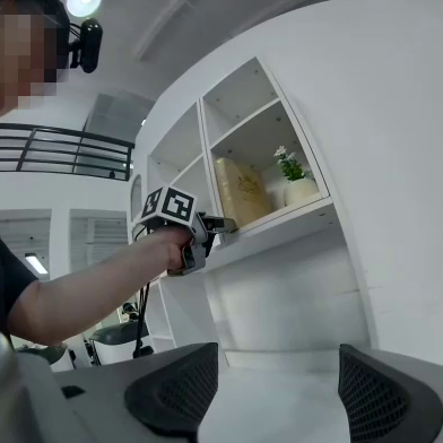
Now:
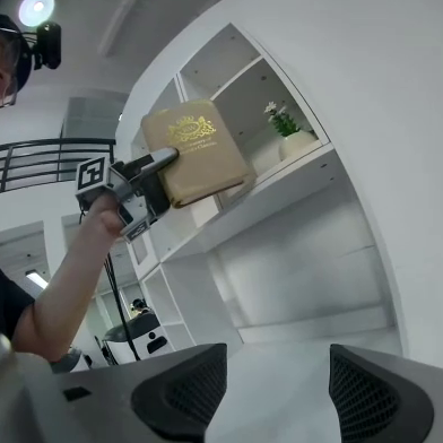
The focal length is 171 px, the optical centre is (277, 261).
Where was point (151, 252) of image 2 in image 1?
hidden
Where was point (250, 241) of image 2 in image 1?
[248, 268]
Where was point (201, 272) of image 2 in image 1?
[197, 291]
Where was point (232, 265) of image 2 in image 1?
[227, 288]
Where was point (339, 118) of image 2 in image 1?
[341, 171]
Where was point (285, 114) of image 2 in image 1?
[293, 160]
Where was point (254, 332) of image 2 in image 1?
[241, 357]
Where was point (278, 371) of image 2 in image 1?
[259, 398]
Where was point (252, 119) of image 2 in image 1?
[263, 156]
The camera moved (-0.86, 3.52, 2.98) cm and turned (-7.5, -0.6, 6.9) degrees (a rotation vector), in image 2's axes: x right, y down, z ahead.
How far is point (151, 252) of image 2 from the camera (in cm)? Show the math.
In image 1: hidden, so can't triangulate
Depth ≈ 60.4 cm
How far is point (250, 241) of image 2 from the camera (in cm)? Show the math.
In image 1: (248, 268)
Lens distortion: small
Without the rotation = (248, 268) rotated by (7.5, 0.6, -6.9) degrees = (249, 249)
Parallax in y = 249 − 241 = 8 px, too small to triangulate
Depth ≈ 71.9 cm
